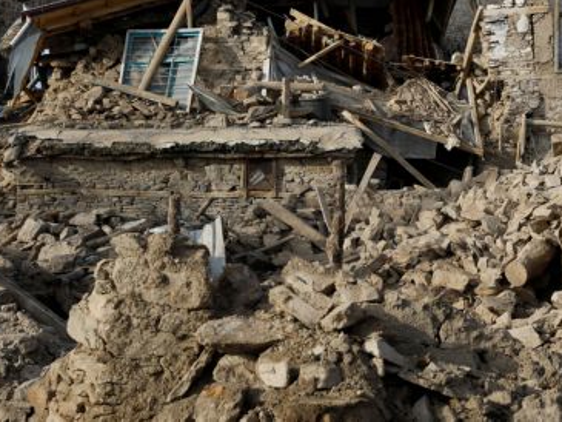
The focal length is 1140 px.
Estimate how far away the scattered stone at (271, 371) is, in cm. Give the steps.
Opposite edges: (255, 372), (291, 372)
Physical size ≈ 22.0 cm
Apparent size = 291 - 255 = 36 px
Depth = focal length × physical size / apparent size = 1140 × 22.0 / 36 = 696.7 cm
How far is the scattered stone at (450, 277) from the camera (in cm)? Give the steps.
Opposite edges: (431, 274), (471, 282)
Physical size ≈ 37.2 cm
Apparent size = √((471 - 431)² + (282 - 274)²) = 41 px
Depth = focal length × physical size / apparent size = 1140 × 37.2 / 41 = 1034.3 cm
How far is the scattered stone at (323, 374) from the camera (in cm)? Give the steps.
Opposite edges: (298, 376), (342, 377)
Physical size ≈ 26.2 cm
Apparent size = √((342 - 298)² + (377 - 376)²) = 44 px
Depth = focal length × physical size / apparent size = 1140 × 26.2 / 44 = 678.8 cm
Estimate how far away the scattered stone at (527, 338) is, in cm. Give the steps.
Opposite edges: (516, 326), (537, 347)
Physical size ≈ 23.4 cm
Apparent size = √((537 - 516)² + (347 - 326)²) = 30 px
Depth = focal length × physical size / apparent size = 1140 × 23.4 / 30 = 889.2 cm
